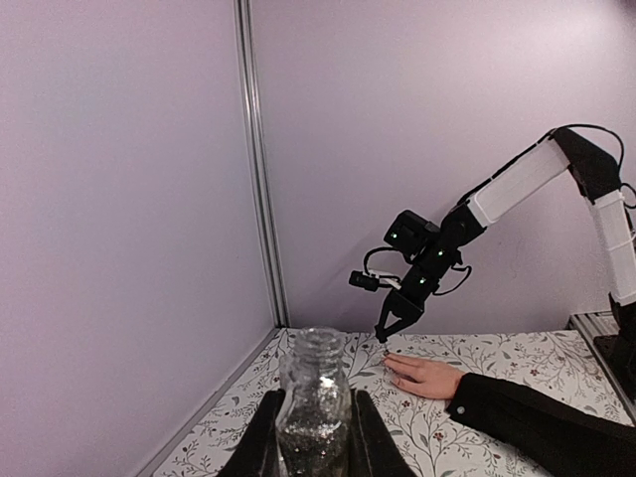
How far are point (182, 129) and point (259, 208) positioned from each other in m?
0.296

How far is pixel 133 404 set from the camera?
407 millimetres

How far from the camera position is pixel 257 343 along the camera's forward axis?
2.519 feet

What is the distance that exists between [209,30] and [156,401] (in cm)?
70.5

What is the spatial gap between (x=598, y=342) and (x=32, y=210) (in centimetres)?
96.2

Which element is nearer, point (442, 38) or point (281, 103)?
point (442, 38)

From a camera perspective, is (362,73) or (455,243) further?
(362,73)

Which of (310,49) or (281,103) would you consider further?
(281,103)

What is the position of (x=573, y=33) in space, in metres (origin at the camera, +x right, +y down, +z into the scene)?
(0.553, -0.429, 0.486)

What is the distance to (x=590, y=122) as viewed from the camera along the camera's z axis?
529 millimetres

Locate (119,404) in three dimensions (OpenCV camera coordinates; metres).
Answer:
(-0.277, 0.243, 0.383)

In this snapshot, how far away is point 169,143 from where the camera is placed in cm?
51.4

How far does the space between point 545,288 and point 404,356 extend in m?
0.379

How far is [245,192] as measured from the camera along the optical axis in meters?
0.749

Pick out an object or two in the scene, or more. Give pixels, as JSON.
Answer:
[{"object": "small clear bottle", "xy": [312, 397]}]

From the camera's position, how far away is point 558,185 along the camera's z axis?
0.584m

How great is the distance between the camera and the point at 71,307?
33.4 cm

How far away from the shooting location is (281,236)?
821mm
